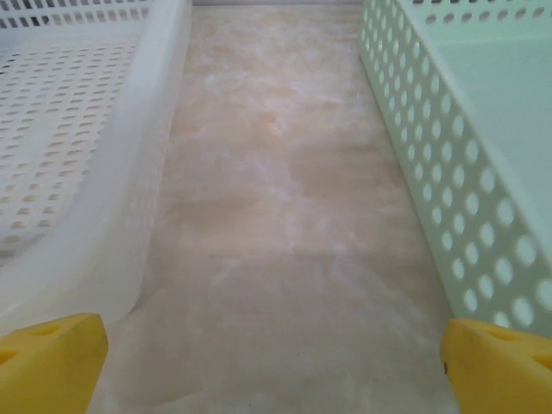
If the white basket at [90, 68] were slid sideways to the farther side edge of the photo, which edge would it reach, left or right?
right

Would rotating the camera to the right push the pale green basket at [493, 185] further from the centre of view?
no

